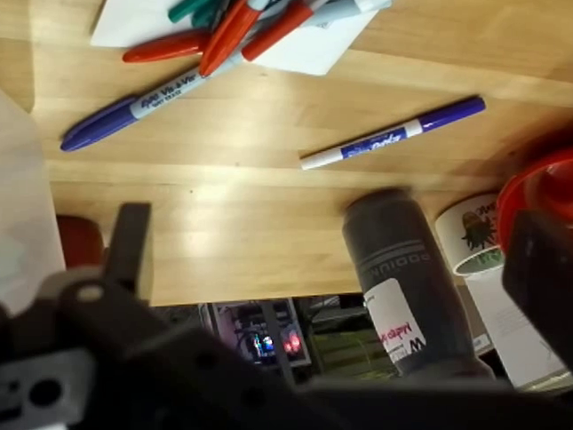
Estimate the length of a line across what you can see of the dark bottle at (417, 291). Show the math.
True size ≈ 7.7 cm
Endpoints: (369, 312), (452, 277)
Apparent size = √((452 − 369)² + (312 − 277)²) = 90 px
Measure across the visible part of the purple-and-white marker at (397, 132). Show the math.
True size ≈ 14.1 cm
Endpoints: (301, 167), (483, 102)
Apparent size = √((483 − 301)² + (167 − 102)²) = 193 px
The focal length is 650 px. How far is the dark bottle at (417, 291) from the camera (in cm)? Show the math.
Depth = focal length × true size ÷ apparent size = 650 × 7.7 ÷ 90 = 55.6 cm
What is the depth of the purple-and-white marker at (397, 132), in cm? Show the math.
Depth = focal length × true size ÷ apparent size = 650 × 14.1 ÷ 193 = 47.5 cm
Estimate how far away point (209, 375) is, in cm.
8.6
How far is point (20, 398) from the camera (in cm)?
11.0
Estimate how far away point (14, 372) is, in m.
0.106
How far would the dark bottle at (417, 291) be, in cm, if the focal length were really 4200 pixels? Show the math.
Depth = focal length × true size ÷ apparent size = 4200 × 7.7 ÷ 90 = 359.3 cm
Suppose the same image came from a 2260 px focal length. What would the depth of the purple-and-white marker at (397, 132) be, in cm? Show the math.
Depth = focal length × true size ÷ apparent size = 2260 × 14.1 ÷ 193 = 165.1 cm
